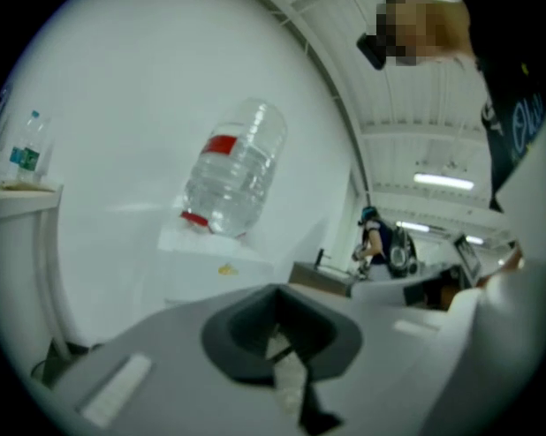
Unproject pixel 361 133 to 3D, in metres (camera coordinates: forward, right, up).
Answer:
(1.621, 1.359, 1.307)

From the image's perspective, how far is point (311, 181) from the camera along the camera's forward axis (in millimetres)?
1112

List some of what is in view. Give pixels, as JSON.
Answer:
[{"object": "person", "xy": [377, 240]}]

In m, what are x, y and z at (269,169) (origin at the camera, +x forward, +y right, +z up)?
(0.404, -0.010, 0.154)

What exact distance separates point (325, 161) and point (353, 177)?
1976 millimetres

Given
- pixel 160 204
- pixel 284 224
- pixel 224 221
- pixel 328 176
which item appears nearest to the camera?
pixel 224 221

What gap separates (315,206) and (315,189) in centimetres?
16.0

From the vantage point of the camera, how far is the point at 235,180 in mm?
322

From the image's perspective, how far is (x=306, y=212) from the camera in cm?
111.4

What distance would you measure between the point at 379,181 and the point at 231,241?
3930mm

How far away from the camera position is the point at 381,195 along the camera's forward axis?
315.0 centimetres

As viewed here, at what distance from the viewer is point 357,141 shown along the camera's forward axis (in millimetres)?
1788

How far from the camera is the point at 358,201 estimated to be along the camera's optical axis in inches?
136.99

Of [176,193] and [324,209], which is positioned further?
[324,209]

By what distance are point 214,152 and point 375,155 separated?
3015mm

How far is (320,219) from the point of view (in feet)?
4.386

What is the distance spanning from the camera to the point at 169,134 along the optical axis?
380 mm

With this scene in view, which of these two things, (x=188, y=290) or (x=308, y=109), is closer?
(x=188, y=290)
